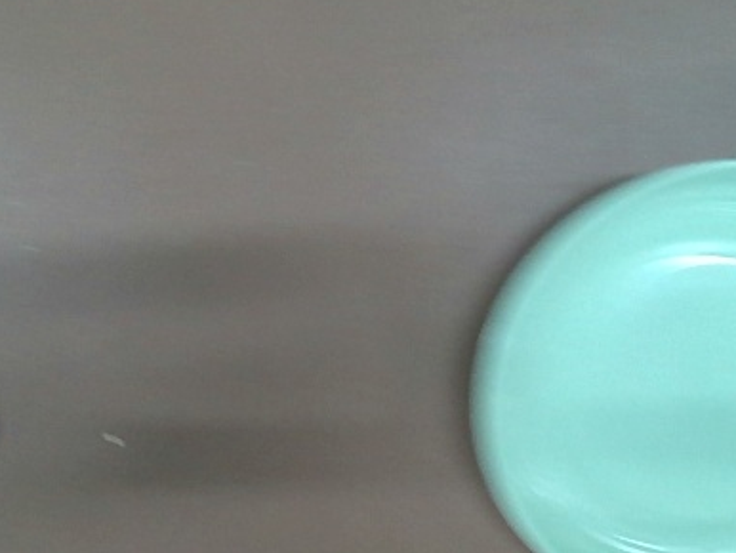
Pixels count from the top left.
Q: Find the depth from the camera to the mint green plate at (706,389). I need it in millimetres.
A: About 328 mm
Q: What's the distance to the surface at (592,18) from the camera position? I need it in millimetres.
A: About 322 mm
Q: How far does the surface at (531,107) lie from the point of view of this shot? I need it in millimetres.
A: About 326 mm
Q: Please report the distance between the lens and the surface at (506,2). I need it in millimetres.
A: About 323 mm
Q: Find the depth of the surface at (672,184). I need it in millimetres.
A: About 310 mm
